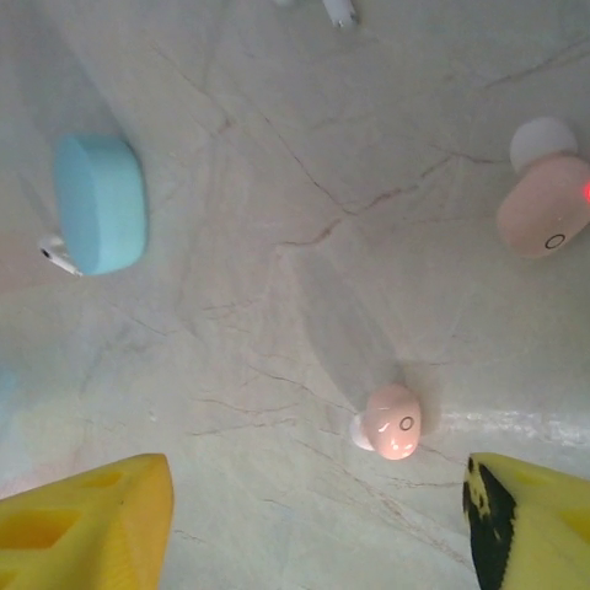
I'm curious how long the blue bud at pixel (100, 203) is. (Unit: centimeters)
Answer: roughly 5.6 centimeters
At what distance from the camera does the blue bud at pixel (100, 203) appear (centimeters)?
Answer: roughly 19.0 centimeters
